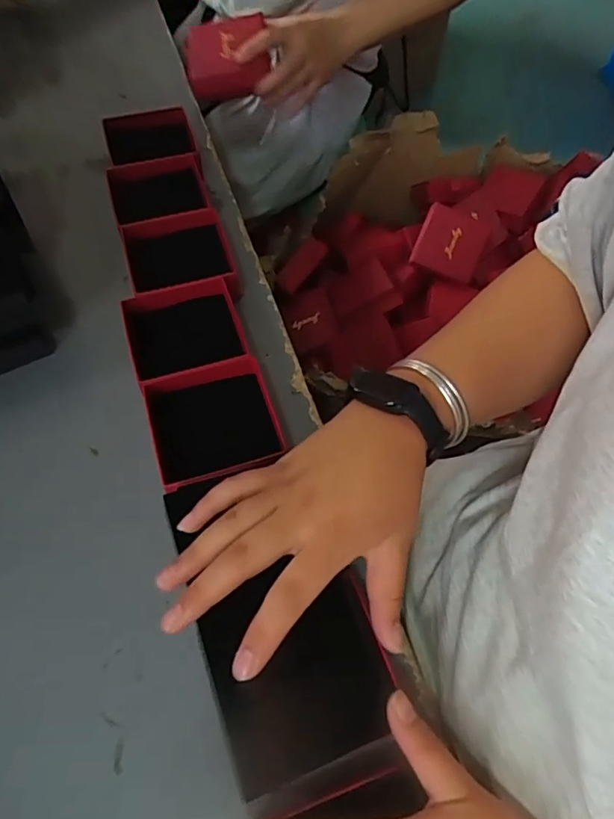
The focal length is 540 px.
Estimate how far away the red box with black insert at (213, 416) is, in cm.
39.6
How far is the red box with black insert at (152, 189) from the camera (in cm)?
51.6
